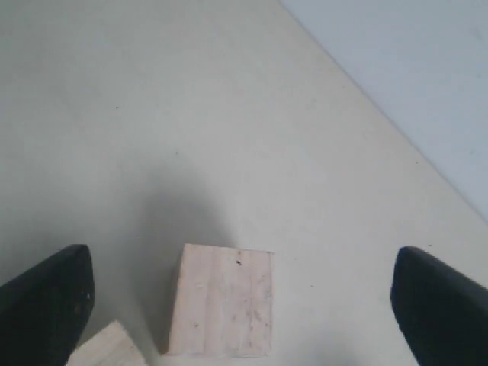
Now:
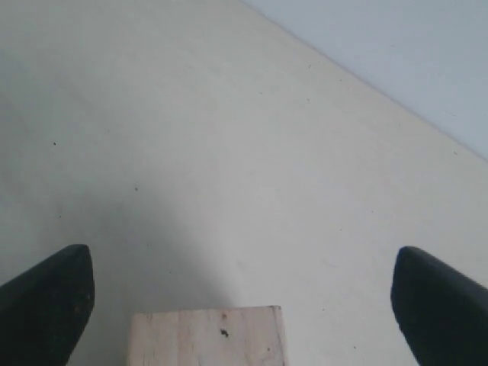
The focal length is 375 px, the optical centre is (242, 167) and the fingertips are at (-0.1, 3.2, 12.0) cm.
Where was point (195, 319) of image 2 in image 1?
[222, 252]
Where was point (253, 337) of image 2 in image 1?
[255, 268]
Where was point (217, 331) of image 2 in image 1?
[234, 261]
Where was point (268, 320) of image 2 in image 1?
[265, 259]
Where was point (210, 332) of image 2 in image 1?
[230, 261]
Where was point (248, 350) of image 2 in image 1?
[251, 274]
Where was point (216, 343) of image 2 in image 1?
[233, 268]
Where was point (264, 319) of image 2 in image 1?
[262, 258]
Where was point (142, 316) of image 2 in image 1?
[190, 245]
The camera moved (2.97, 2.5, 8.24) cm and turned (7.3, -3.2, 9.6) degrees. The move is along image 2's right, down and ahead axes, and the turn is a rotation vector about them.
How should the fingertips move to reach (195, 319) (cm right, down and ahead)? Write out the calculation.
Match in image 1: (222, 252)
Lens distortion: small
Corrected for the turn = (222, 252) rotated by (-7.3, 3.2, -9.6) degrees = (262, 304)
Disparity in x = 262 - 195 = 67 px
Pixels from centre = 262 - 242 = 20 px
Depth = (focal length * move right - pixels from centre * move ahead) / disparity = (375 * 2.97 - 20 * 8.24) / 67 = (1113.75 - 164.8) / 67 = 948.95 / 67 = 14.2 cm
Right of the camera = (x - centre x) * depth / focal length = (195 - 242) * 14.2 / 375 = -1.8 cm
Down from the camera = (y - centre y) * depth / focal length = (319 - 167) * 14.2 / 375 = 5.8 cm
From the fingertips = (right, down, depth) - fingertips = (-1.8, 5.8, 14.2) - (-0.1, 3.2, 12.0) = (-1.7, 2.6, 2.2) cm
Between the fingers? no
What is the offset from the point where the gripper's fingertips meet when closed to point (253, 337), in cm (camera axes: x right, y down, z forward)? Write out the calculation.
Match in image 1: (255, 268)
Lens distortion: small
Corrected for the turn = (255, 268) rotated by (-7.3, 3.2, -9.6) degrees = (299, 316)
Disparity in x = 299 - 253 = 46 px
Pixels from centre = 299 - 242 = 57 px
Depth = (focal length * move right - pixels from centre * move ahead) / disparity = (375 * 2.97 - 57 * 8.24) / 46 = (1113.75 - 469.68) / 46 = 644.07 / 46 = 14.0 cm
Right of the camera = (x - centre x) * depth / focal length = (253 - 242) * 14.0 / 375 = 0.4 cm
Down from the camera = (y - centre y) * depth / focal length = (337 - 167) * 14.0 / 375 = 6.3 cm
From the fingertips = (right, down, depth) - fingertips = (0.4, 6.3, 14.0) - (-0.1, 3.2, 12.0) = (0.5, 3.1, 2.0) cm
Between the fingers? no
